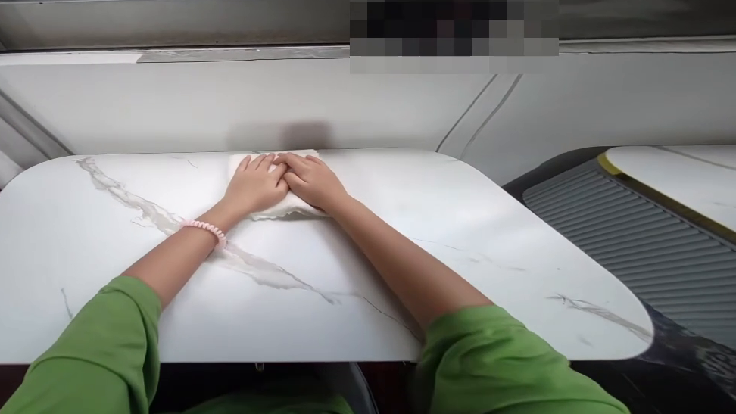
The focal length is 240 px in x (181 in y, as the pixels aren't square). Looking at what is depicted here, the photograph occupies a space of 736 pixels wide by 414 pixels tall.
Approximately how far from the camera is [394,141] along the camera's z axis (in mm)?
590

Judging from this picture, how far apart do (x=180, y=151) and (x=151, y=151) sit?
5.9 cm

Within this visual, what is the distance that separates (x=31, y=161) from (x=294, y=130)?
20.28 inches

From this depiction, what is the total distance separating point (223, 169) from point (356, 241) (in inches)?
9.53

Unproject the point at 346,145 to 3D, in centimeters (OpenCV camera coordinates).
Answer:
(-3.1, -16.2, 54.1)

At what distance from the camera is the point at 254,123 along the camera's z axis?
40.5 centimetres

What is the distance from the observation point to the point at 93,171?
25.3cm

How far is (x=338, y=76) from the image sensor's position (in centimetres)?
46.4

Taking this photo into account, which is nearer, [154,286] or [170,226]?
[154,286]

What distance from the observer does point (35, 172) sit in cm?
19.7

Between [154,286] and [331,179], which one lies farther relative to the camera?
[331,179]

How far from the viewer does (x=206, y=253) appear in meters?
0.231

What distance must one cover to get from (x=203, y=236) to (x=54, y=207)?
0.266m

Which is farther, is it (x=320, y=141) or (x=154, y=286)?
(x=320, y=141)

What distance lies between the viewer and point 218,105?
1.131 ft

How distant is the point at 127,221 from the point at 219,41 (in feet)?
1.380

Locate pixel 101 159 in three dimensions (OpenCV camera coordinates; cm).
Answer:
(-43.1, -11.0, 27.5)

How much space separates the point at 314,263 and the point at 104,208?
315mm

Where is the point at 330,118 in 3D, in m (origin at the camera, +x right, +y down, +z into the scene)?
(-0.053, -0.221, 0.492)

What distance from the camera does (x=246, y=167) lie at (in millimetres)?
350

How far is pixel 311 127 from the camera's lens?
477 millimetres
